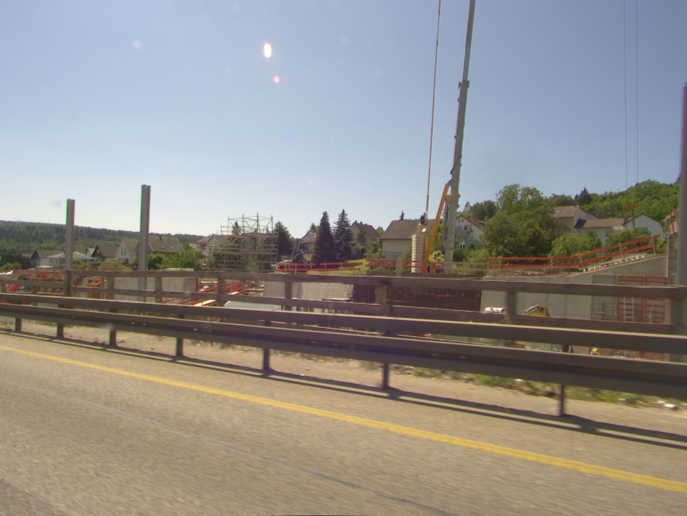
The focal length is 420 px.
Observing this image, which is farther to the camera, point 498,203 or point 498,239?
point 498,203

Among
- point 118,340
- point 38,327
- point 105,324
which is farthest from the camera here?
point 38,327

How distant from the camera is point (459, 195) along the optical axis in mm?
41047

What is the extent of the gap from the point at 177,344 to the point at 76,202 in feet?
44.6

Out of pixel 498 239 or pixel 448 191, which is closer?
pixel 448 191

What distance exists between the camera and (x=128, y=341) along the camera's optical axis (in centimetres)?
852

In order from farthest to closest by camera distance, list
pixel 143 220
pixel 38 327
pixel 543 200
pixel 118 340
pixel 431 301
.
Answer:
1. pixel 543 200
2. pixel 431 301
3. pixel 143 220
4. pixel 38 327
5. pixel 118 340

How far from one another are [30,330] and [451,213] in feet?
121

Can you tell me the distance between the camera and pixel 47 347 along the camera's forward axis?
7922 mm

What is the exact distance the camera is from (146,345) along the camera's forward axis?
8227 millimetres

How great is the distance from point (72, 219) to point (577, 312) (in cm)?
2765

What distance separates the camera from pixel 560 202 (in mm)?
77883

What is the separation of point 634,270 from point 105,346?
27.8 m

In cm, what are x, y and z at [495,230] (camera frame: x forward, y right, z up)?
(6325, 2218, 380)

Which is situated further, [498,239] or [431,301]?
[498,239]

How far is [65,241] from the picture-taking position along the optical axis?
17.0 m

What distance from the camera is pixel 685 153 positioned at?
7.84m

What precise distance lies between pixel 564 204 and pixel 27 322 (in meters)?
83.4

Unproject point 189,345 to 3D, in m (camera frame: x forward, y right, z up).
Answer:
(8.27, -3.09, -1.68)

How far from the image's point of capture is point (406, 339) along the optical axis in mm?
6958

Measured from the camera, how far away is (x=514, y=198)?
261 ft

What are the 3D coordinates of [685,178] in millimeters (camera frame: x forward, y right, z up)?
(7743, 5926, 1317)

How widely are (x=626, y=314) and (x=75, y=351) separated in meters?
27.6
